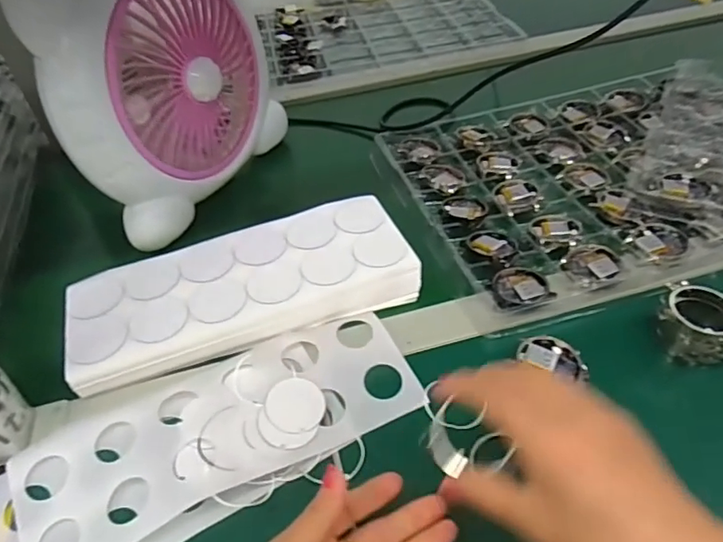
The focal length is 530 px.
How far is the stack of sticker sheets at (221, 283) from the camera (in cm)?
44.9
